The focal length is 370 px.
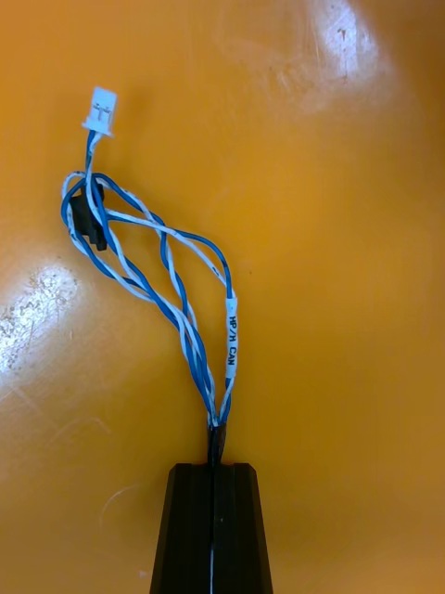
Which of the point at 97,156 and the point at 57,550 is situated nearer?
the point at 97,156

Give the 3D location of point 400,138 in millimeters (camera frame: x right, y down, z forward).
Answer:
(42, -36, 82)

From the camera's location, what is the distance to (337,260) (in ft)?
0.288

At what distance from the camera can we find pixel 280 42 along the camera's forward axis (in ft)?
0.263

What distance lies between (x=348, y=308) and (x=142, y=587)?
0.102 meters

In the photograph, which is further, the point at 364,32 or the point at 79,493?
the point at 79,493

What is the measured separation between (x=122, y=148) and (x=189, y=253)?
0.029 m

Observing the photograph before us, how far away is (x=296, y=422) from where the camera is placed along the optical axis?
0.097 meters

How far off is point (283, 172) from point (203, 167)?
0.018 m

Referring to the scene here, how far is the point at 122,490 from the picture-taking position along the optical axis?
0.102m

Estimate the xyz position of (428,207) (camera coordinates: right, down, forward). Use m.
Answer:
(0.050, -0.021, 0.085)

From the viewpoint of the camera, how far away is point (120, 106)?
0.271 ft

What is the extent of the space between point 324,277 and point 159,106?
55 millimetres

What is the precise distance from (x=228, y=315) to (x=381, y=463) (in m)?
0.059

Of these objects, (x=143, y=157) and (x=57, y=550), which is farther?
(x=57, y=550)

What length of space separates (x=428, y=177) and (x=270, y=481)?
87 millimetres

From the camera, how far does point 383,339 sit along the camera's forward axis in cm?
9.2

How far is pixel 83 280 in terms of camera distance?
3.56 inches

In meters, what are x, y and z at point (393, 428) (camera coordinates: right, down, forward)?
(0.047, 0.035, 0.096)

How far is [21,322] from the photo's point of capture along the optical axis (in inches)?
3.66

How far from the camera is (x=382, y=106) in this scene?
81 millimetres
